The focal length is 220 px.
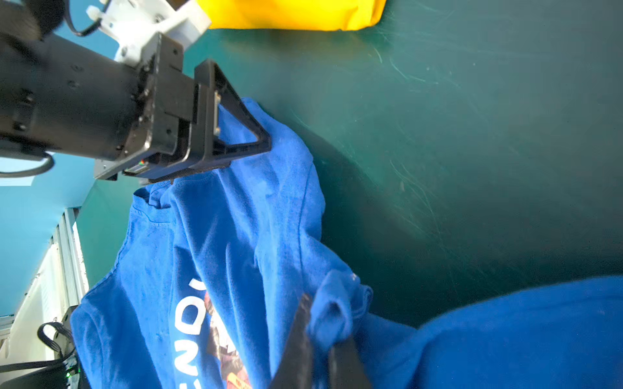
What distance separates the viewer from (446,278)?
0.13 metres

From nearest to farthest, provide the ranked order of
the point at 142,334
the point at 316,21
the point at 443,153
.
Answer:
the point at 443,153, the point at 316,21, the point at 142,334

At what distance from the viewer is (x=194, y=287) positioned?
212 millimetres

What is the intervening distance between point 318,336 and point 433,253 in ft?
0.33

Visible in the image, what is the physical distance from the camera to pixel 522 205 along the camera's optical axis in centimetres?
12.0

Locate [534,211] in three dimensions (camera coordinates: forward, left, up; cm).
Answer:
(11.8, -12.0, -1.3)

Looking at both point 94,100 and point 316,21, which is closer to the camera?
point 94,100

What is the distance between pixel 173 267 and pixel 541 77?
1.044ft

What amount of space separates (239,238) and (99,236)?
1.123 ft

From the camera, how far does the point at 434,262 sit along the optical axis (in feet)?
0.44

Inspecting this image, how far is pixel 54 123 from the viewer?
105 mm

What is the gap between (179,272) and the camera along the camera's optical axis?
0.710 feet

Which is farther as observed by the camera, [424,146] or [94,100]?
[424,146]

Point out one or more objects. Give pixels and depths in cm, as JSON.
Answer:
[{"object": "dark green table", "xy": [472, 135], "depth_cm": 13.7}]

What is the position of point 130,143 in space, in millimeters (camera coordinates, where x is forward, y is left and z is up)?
(124, 103, 23)

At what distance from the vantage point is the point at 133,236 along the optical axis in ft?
0.93

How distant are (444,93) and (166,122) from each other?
17.3 cm

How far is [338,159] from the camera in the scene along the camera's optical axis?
17.8 centimetres
